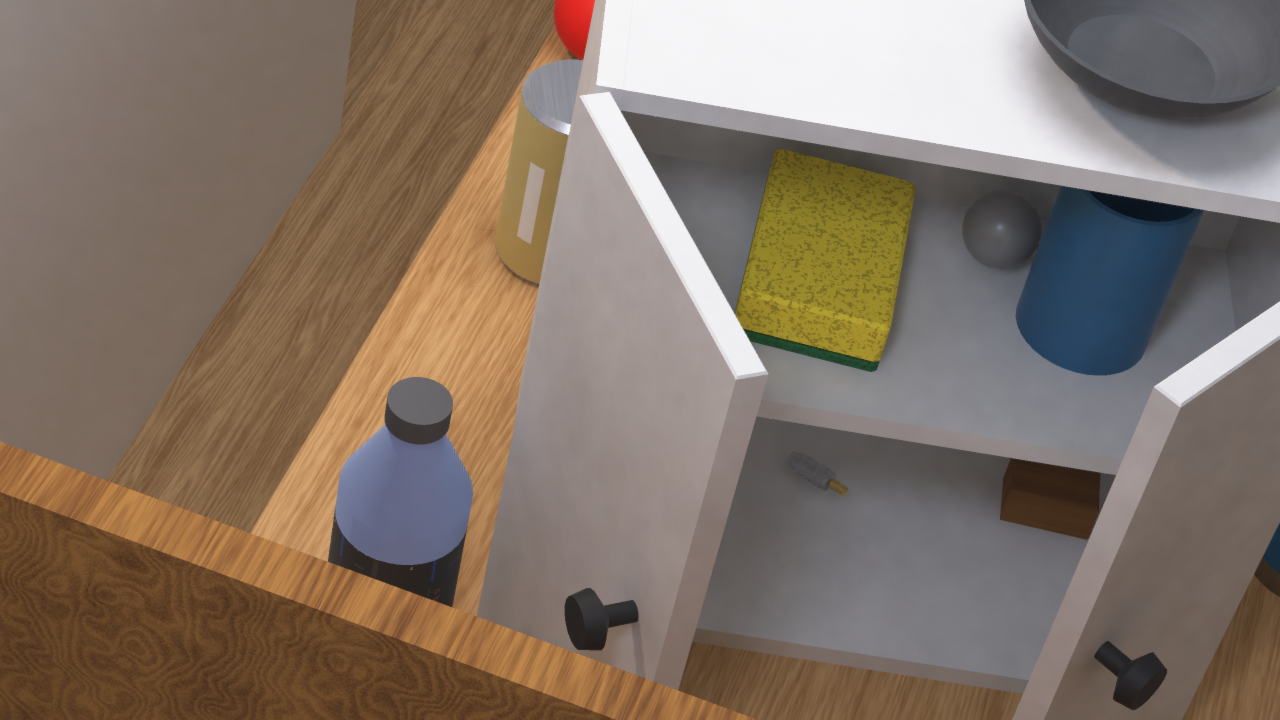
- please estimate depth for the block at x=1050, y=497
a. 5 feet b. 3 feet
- a
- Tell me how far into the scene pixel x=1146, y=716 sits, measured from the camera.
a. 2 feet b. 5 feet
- b
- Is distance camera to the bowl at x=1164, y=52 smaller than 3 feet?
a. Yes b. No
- b
